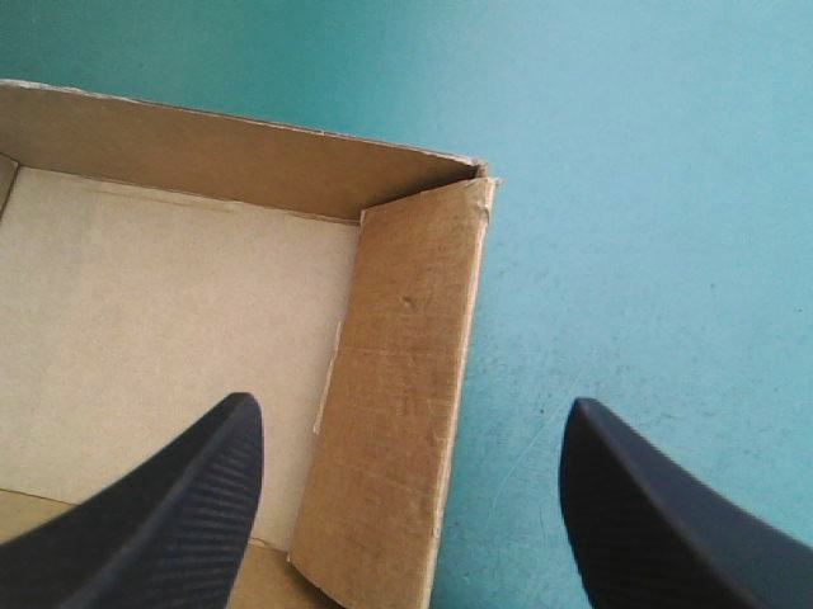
would 5in of forward travel leave the gripper short of the box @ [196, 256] -> Yes
Tell me the sideways distance I'd have to cover to line up with the box. [inches] Just the number. Use signs: + is right. -> -4.8
